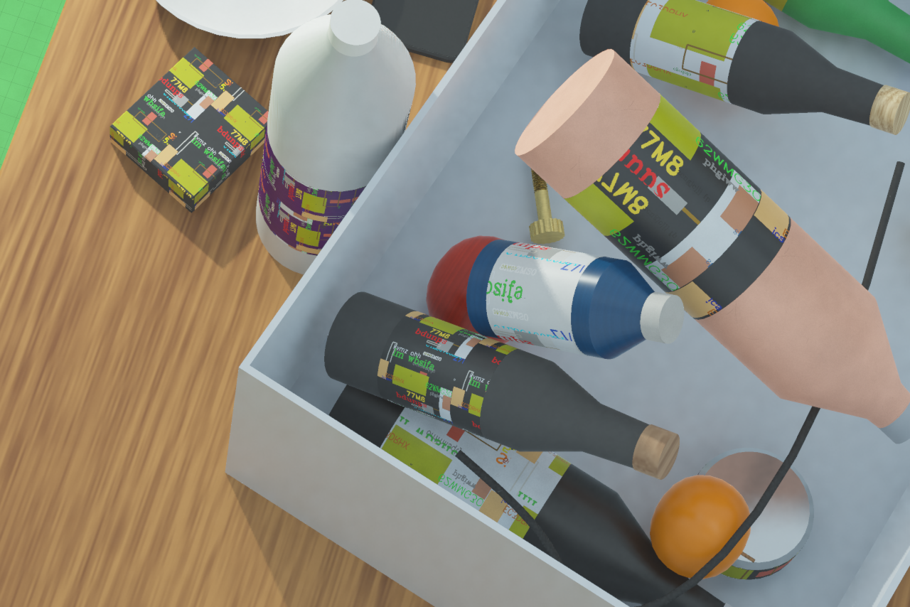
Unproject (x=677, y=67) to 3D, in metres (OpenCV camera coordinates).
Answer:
(0.153, -0.162, 1.866)

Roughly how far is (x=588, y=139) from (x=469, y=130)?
294mm

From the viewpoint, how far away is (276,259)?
1879 mm

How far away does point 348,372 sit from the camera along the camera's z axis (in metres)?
1.730

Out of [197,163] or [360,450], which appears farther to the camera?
[197,163]

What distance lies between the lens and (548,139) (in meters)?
1.648

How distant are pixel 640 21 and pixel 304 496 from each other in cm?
40.5

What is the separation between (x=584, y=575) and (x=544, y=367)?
16.1 centimetres

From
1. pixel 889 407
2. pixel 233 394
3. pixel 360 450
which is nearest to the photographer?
pixel 360 450

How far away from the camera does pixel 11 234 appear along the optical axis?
6.122 ft

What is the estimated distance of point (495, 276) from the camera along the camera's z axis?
168.7 cm

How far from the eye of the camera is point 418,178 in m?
1.829

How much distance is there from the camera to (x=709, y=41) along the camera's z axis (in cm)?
185.2

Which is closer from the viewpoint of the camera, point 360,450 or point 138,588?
point 360,450

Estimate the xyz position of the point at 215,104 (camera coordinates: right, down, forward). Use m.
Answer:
(-0.166, -0.138, 1.887)

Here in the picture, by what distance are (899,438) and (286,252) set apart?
17.07 inches

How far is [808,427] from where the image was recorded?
5.771 feet
